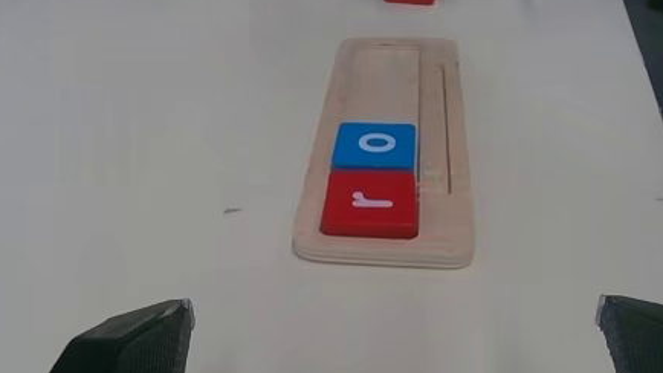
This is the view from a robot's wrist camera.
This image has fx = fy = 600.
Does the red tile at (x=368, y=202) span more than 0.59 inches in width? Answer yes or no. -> yes
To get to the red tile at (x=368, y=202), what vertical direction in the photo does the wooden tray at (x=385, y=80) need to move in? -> down
